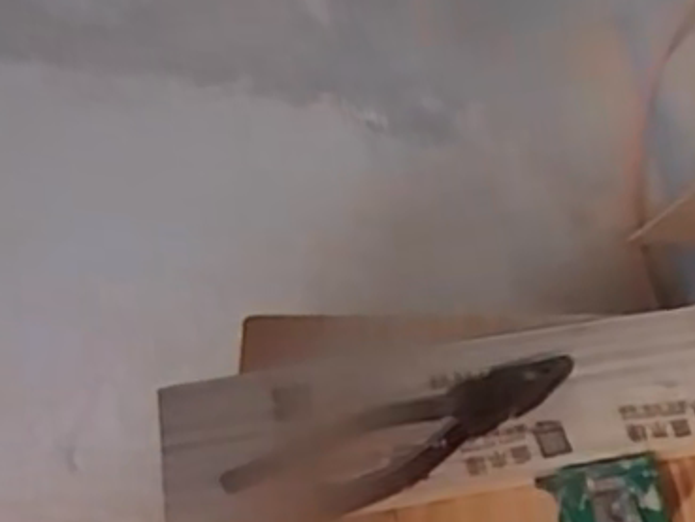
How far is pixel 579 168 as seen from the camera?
5.098 ft

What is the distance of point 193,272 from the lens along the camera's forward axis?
65.14 inches

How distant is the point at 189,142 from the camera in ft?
5.588

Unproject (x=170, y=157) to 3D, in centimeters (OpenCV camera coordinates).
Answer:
(-28.1, -16.6, 170.6)

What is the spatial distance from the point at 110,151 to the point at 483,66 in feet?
1.996

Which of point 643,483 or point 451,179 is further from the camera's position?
point 451,179

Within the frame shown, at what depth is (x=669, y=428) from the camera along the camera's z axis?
583 mm

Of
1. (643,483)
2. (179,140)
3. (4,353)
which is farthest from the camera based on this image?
(179,140)

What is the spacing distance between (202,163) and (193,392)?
3.731 feet

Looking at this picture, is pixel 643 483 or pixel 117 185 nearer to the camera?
pixel 643 483

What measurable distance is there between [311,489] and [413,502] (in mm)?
55

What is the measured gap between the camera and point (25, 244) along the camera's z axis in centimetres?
164.2

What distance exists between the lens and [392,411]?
588 mm

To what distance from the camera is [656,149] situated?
1.566 meters

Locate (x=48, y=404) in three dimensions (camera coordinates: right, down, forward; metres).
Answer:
(-0.416, 0.199, 1.512)

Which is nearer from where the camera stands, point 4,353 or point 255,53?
point 4,353

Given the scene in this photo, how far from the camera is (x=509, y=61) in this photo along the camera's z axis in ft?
5.338

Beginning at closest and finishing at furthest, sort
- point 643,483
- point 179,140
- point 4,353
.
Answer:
point 643,483 → point 4,353 → point 179,140

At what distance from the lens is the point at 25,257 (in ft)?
5.366

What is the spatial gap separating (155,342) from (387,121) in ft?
1.623

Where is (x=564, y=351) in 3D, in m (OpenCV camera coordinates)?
(0.127, 0.053, 0.611)

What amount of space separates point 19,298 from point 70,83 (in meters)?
0.353

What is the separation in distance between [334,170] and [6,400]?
586 mm
